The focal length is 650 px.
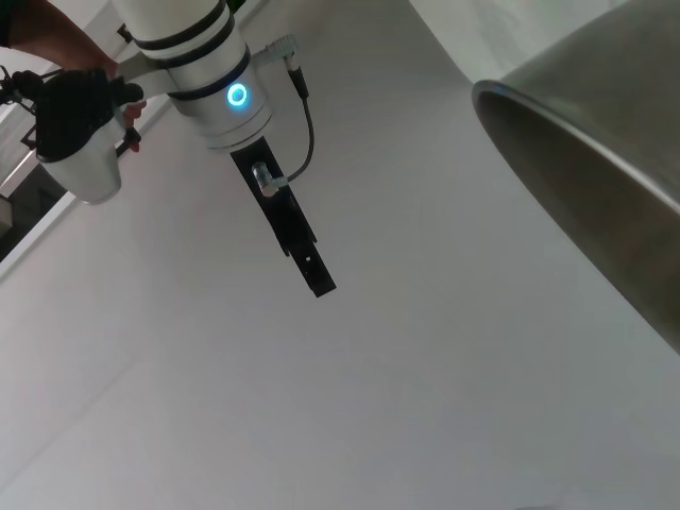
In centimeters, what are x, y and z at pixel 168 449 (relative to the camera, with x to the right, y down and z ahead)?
(-15.7, 18.4, 62.2)

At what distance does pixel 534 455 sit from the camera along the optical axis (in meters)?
0.501

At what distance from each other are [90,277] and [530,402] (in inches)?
19.80

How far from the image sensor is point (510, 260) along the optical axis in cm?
56.0

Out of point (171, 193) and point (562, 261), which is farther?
point (171, 193)

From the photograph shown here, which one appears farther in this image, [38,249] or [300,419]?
[38,249]

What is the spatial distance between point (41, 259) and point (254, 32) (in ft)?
1.242

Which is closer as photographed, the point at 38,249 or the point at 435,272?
the point at 435,272

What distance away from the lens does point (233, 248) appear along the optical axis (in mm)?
670

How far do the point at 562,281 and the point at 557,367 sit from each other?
0.072 metres

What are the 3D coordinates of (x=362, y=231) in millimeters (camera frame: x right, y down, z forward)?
(29, -26, 623)

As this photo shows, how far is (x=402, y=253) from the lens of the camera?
0.601m

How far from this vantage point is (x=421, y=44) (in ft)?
2.249

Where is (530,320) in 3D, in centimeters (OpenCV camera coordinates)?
(16.4, 5.2, 53.8)

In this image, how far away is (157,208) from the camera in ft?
2.457

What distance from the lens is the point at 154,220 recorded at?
745 millimetres

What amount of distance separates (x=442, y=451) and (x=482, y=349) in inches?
3.53

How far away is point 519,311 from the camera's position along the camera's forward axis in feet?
1.781

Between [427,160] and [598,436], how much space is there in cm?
28.5

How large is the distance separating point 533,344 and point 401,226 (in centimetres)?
16.2

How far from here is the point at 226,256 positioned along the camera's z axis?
67.0 centimetres
